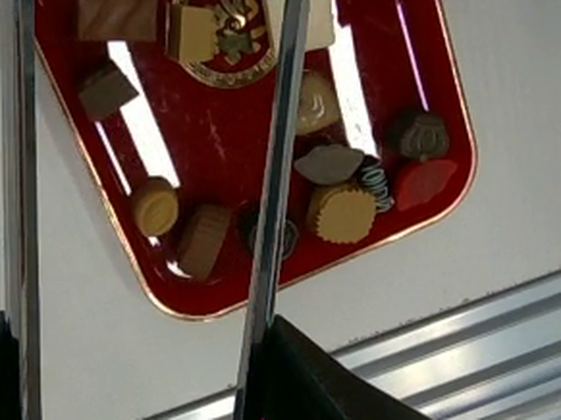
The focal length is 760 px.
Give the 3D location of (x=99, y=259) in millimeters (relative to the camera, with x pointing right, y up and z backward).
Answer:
(-85, -23, -350)

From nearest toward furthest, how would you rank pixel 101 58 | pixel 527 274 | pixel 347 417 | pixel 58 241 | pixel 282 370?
pixel 347 417 → pixel 282 370 → pixel 101 58 → pixel 58 241 → pixel 527 274

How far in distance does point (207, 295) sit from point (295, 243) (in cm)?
4.9

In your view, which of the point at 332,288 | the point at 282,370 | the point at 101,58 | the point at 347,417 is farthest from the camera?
the point at 332,288

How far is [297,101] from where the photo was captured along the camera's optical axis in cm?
34.4

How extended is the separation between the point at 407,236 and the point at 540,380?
0.13 m

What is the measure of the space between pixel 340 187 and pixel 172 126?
82mm

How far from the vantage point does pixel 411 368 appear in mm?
422

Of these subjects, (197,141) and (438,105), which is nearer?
(197,141)

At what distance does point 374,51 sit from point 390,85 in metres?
0.02

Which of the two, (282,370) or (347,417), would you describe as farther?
(282,370)

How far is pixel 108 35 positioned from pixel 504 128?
0.20m

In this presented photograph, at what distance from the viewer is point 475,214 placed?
15.91 inches

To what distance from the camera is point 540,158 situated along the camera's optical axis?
40.5cm

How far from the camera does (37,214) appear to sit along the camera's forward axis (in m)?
0.34

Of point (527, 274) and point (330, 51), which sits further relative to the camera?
point (527, 274)

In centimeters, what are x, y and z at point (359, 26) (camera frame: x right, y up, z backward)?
(3.4, 8.2, -35.3)

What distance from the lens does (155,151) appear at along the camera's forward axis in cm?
34.0

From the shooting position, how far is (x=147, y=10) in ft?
1.01

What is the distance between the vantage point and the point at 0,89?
314mm

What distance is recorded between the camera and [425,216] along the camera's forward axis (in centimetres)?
37.3

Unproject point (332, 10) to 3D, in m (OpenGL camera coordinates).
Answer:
(0.022, 0.088, -0.347)

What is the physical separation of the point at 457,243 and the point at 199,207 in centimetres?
14.2
